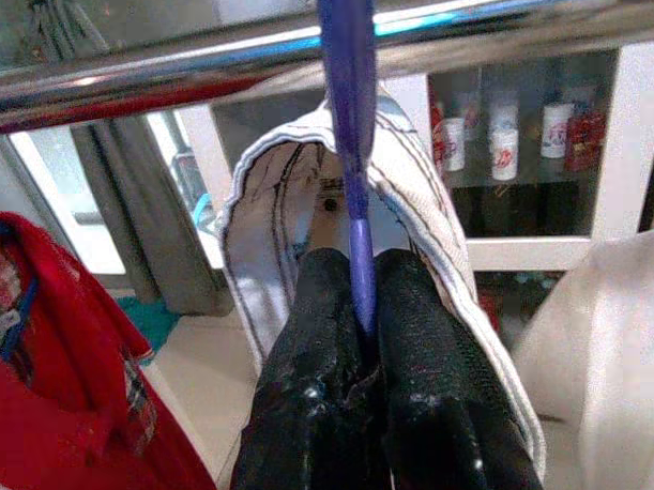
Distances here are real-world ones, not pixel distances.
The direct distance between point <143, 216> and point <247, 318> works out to 1.31 meters.
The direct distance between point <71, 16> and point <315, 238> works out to 1.17 meters.
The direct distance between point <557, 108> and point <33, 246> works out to 0.73 meters.
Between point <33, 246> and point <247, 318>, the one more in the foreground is point <247, 318>.
